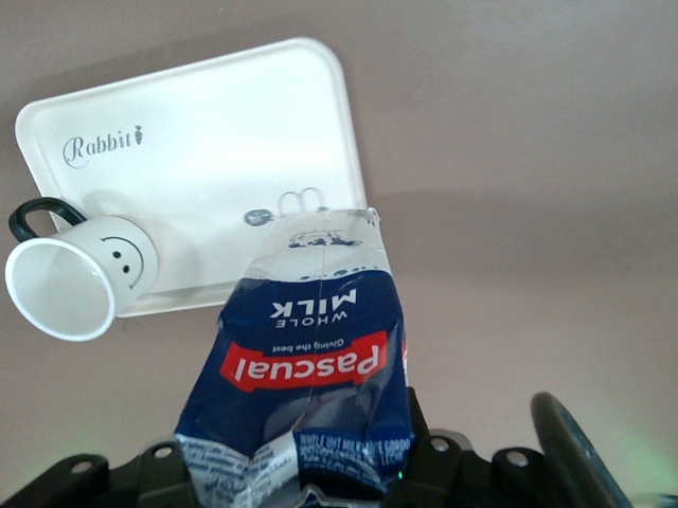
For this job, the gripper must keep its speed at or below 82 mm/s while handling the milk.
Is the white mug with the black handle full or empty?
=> The mug is empty.
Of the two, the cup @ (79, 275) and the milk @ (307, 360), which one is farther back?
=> the cup
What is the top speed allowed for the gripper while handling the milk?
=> 82 mm/s
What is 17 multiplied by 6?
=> 102
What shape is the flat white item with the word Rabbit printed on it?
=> Rectangle with rounded corners
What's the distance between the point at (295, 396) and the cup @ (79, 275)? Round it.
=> about 37 centimetres
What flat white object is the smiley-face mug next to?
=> Tray
